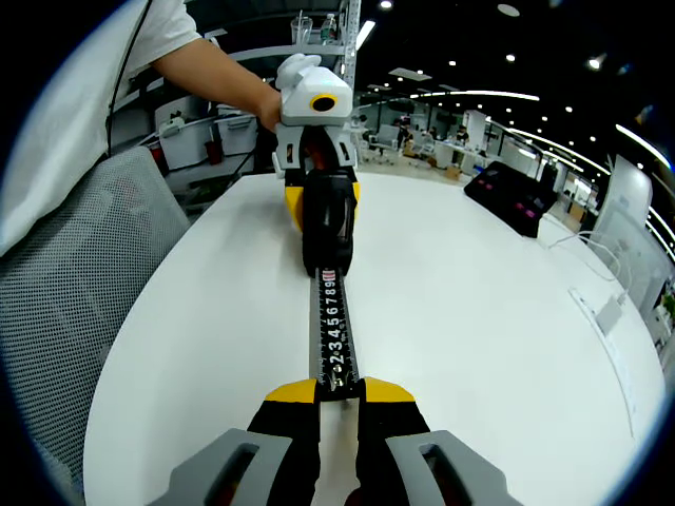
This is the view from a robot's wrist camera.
Operator: Would you say the spot at (254,324) is behind the spot at (332,377), depth-wise, from the camera's view? Reply YES or NO.
Robot: YES.
Operator: How far does the spot at (488,341) lie from the point of view of this shot?
Robot: 5.8 inches.
Operator: What depth would a depth sensor at the camera report for the spot at (398,258)?
Robot: 9.5 inches.
Operator: For this image, determine the depth of the spot at (415,163).
Robot: 163.1 inches.
